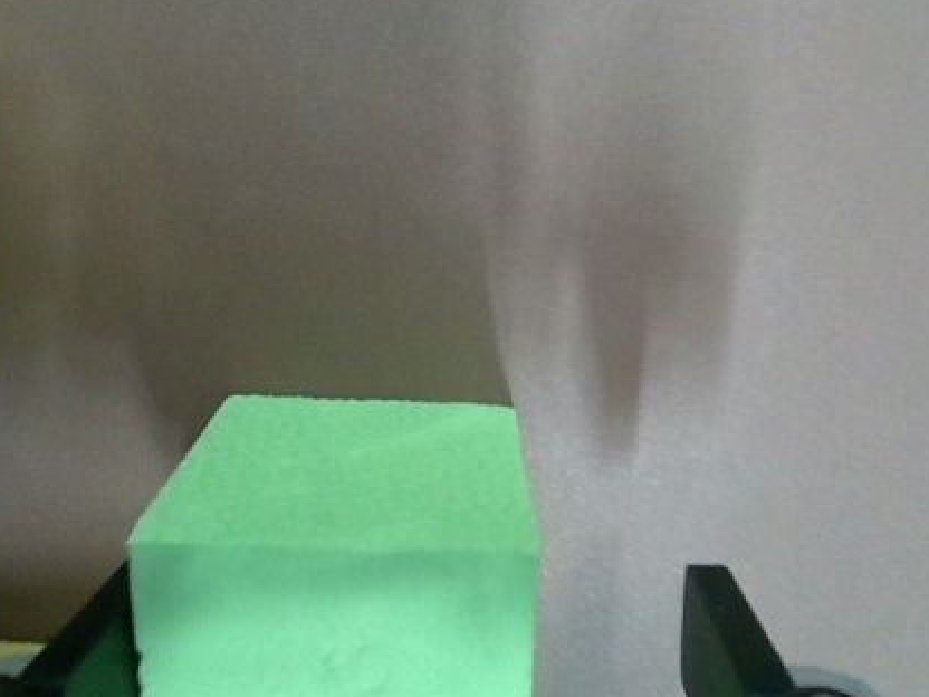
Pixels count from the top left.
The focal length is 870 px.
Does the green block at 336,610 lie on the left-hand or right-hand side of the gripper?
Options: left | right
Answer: left
